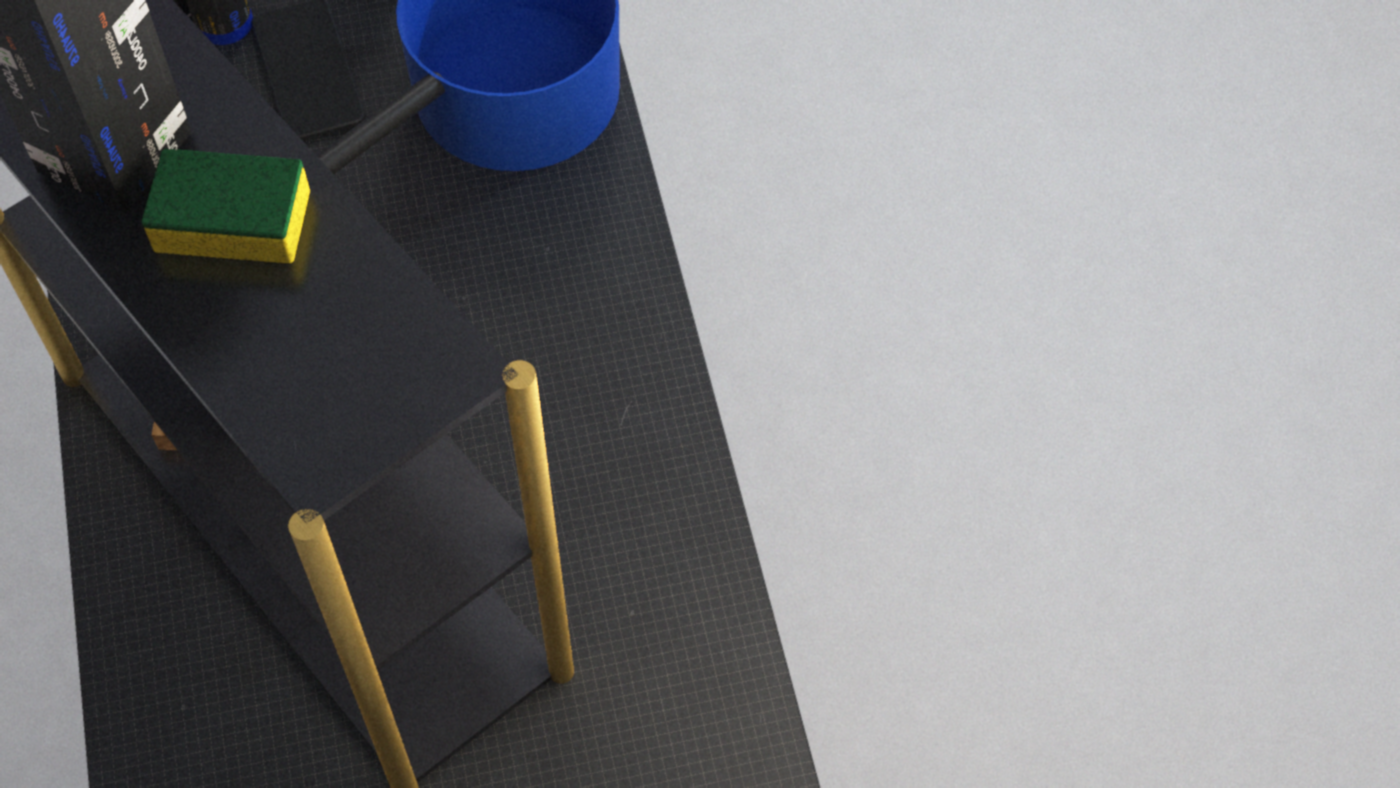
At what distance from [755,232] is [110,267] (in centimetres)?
165.0

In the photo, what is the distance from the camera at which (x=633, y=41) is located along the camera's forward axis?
2.99 metres

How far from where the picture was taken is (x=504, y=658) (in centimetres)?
160.9

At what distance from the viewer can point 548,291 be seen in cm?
179.2

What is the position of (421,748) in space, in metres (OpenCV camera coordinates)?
(-0.218, 0.278, 1.571)

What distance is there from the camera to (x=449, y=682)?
159.9 centimetres

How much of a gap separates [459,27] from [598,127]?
0.613 ft

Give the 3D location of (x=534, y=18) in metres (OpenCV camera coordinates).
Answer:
(-0.160, -0.363, 1.941)

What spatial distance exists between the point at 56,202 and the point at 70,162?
0.129 ft

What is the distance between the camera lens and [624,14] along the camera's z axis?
9.879 feet

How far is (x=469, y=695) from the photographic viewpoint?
1593 mm

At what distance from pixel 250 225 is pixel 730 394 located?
1.51m

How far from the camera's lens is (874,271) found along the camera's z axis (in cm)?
278.7

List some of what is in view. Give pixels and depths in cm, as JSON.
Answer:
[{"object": "sponge", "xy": [226, 205], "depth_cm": 121.9}]

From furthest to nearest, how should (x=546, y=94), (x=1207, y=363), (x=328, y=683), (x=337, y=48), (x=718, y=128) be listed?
1. (x=718, y=128)
2. (x=1207, y=363)
3. (x=337, y=48)
4. (x=546, y=94)
5. (x=328, y=683)

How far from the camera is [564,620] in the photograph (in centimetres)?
151.0

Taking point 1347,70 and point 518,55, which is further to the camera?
point 1347,70

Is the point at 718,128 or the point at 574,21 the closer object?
the point at 574,21
